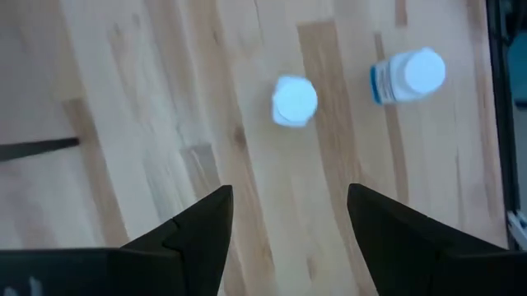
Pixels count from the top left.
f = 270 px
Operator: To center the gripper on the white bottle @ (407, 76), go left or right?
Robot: Right.
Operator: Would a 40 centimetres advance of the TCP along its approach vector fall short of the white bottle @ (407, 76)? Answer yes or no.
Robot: No.
